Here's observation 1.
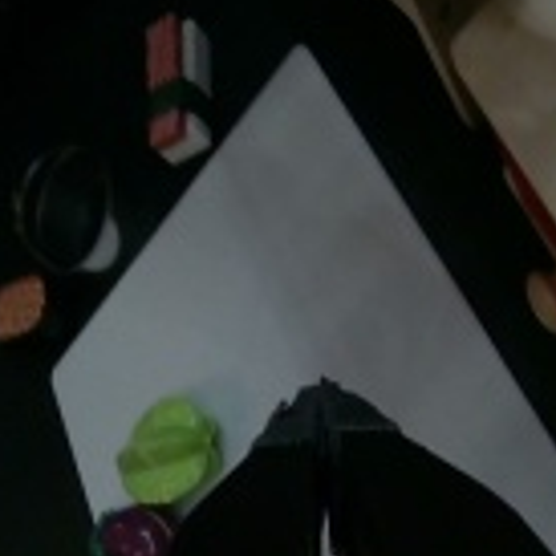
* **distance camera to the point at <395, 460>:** 10.3 cm
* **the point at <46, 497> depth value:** 48.2 cm
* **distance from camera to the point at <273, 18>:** 45.3 cm
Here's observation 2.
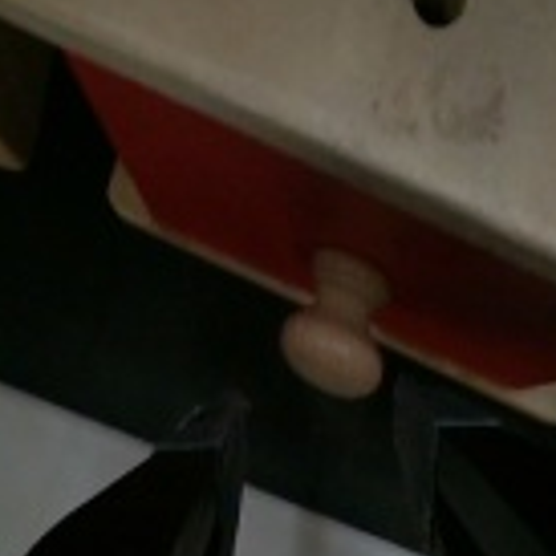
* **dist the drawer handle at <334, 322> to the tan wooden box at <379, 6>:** 5.8 cm
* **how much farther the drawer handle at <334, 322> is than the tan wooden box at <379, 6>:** 4.2 cm
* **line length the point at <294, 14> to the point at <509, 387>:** 12.3 cm
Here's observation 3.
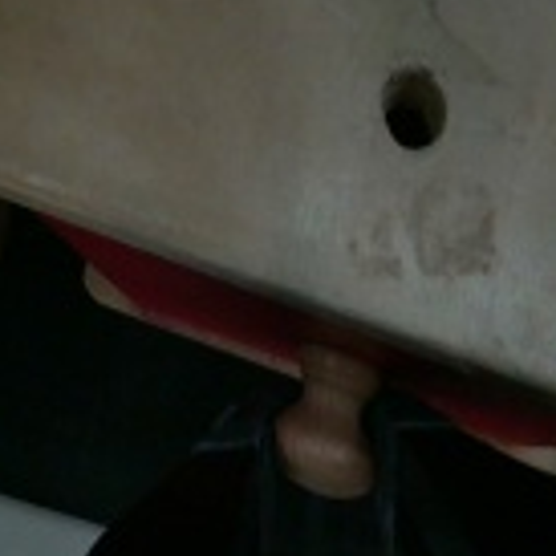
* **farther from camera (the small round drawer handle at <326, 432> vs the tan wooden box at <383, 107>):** The small round drawer handle
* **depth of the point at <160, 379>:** 19.2 cm
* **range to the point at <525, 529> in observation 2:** 8.3 cm
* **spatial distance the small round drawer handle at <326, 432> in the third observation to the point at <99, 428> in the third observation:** 9.1 cm
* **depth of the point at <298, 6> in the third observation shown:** 9.3 cm
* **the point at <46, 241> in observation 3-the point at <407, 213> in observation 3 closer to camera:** The point at <407, 213> in observation 3
